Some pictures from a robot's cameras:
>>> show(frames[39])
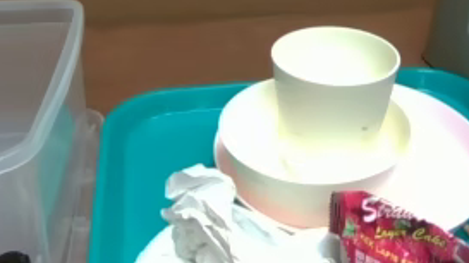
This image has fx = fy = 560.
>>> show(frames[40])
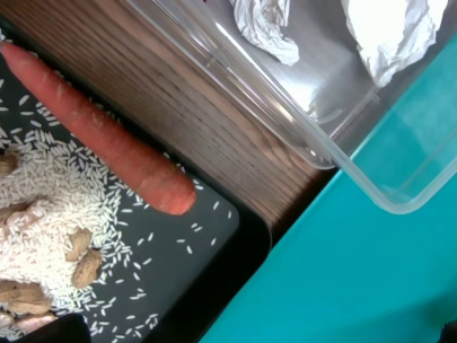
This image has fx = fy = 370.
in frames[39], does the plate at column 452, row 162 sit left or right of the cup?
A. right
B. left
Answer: A.
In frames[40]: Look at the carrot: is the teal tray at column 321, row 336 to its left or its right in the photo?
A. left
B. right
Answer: B.
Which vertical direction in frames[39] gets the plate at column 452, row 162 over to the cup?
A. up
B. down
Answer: A.
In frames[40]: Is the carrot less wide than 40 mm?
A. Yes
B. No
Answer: A.
